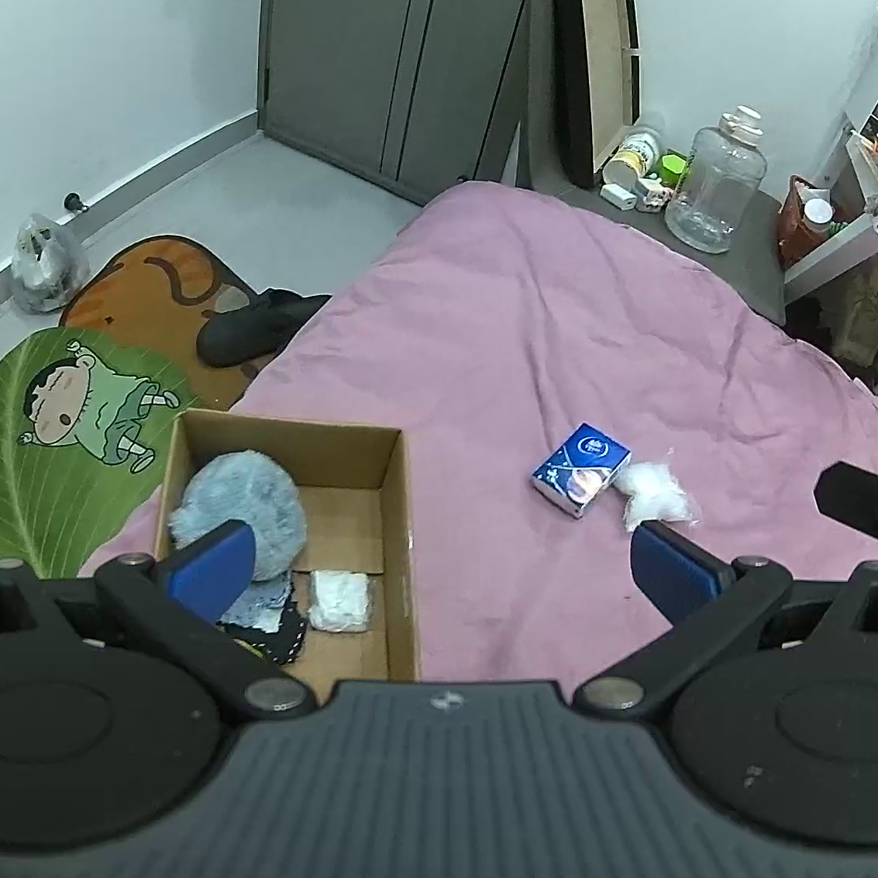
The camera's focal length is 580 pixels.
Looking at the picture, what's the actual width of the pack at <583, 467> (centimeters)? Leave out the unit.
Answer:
5
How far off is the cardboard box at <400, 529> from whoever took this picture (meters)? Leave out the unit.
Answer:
0.35
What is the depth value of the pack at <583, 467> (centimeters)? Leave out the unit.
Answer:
45
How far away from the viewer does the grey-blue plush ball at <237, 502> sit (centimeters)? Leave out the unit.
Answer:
32
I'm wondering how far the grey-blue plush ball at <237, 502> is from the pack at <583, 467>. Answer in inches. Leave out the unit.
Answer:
11
